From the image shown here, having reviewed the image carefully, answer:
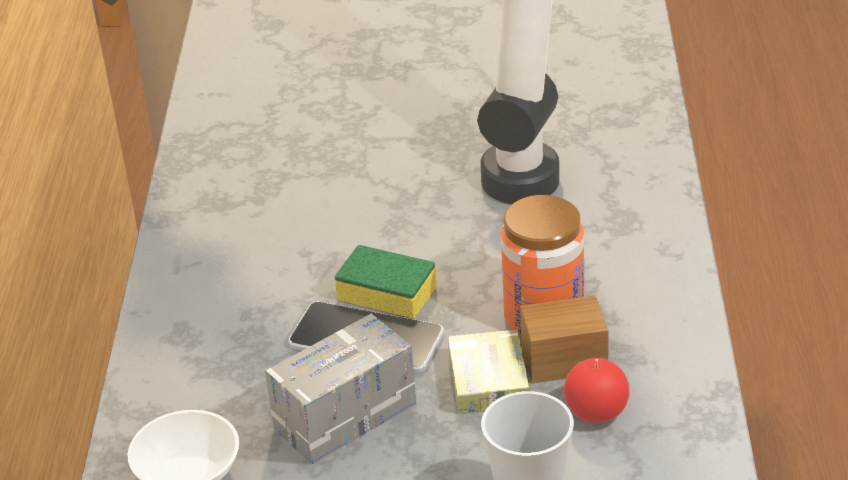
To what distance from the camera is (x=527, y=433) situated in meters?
1.612

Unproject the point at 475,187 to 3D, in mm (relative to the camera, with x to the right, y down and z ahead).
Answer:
(59, -60, 2012)

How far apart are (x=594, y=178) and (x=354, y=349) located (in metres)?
0.458

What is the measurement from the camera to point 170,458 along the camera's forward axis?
1.683m

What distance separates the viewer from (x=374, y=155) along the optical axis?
2.075 meters

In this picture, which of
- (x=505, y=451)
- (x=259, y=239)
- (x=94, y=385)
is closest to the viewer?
(x=505, y=451)

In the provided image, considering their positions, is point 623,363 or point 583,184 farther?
point 583,184

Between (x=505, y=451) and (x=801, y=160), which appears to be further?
(x=801, y=160)

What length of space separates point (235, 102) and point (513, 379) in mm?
651

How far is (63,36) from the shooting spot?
2.520 m

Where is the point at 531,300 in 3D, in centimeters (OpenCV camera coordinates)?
(10.8, 6.1, 175.9)

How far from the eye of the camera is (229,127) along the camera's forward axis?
214.0cm

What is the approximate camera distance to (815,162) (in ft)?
11.673

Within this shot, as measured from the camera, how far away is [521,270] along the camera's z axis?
5.712 feet

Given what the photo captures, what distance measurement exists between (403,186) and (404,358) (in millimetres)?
381

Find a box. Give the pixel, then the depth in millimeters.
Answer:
(341,387), 1645 millimeters

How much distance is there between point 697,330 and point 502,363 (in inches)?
8.43

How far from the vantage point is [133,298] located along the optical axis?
1.887m
